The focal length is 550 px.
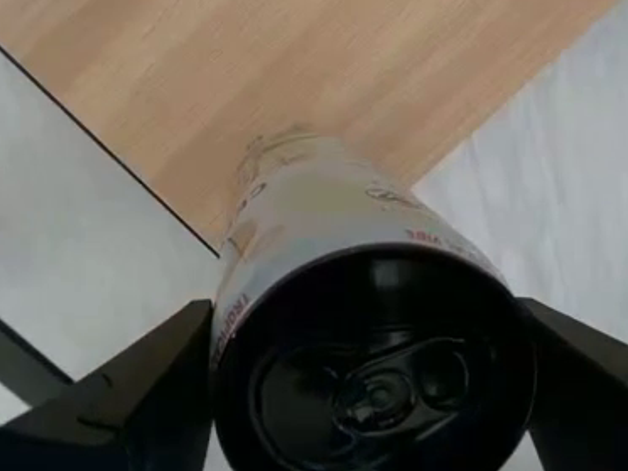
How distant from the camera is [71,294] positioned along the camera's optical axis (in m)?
0.297

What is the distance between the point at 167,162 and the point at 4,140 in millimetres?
105

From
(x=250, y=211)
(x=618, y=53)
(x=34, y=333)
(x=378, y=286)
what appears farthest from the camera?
(x=34, y=333)

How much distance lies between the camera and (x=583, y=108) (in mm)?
272

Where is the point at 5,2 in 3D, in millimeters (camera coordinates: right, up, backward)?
(-122, 92, -214)

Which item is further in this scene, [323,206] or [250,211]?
[250,211]

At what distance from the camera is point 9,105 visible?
0.271 metres

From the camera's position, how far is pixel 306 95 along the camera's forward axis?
8.89 inches

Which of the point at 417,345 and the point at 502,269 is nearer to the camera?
the point at 417,345

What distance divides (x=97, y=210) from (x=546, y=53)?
225 mm

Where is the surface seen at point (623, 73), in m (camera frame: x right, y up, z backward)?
(0.152, 0.080, -0.268)

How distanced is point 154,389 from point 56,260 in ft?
0.821

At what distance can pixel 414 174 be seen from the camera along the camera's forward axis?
0.772 feet

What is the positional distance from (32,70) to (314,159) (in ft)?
0.462

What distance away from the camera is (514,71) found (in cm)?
22.4

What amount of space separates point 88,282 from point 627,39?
0.987 ft

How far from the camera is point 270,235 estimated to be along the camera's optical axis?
0.333 ft

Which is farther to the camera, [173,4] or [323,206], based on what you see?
[173,4]

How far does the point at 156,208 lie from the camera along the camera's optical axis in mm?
284

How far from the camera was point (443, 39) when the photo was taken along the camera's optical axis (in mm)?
221

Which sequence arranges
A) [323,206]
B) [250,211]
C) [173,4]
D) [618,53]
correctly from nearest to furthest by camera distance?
[323,206] < [250,211] < [173,4] < [618,53]

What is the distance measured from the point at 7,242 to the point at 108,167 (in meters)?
0.071

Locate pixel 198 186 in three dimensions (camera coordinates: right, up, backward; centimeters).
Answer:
(-5.0, 2.1, -23.6)
